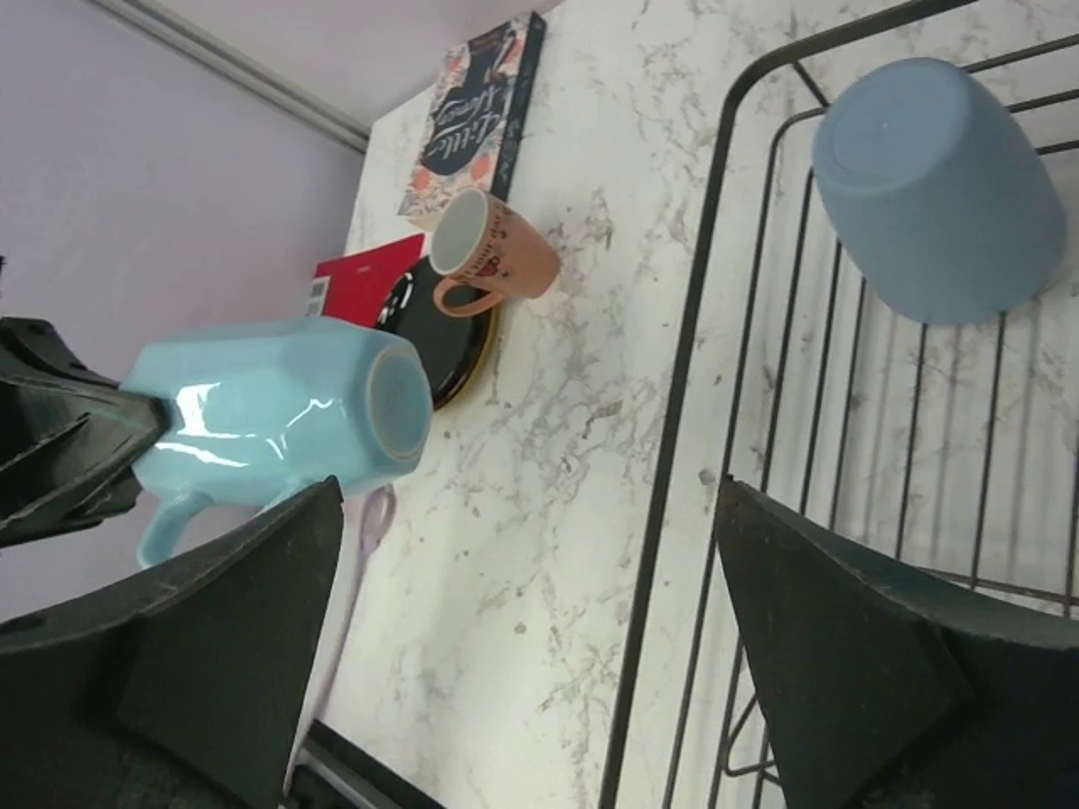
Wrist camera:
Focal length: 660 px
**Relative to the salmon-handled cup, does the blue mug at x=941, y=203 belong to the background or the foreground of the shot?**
the foreground

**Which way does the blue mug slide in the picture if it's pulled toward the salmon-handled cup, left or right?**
left

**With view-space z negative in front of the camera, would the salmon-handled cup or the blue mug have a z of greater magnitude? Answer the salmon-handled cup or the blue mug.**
the salmon-handled cup

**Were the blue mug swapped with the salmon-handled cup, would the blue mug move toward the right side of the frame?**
no

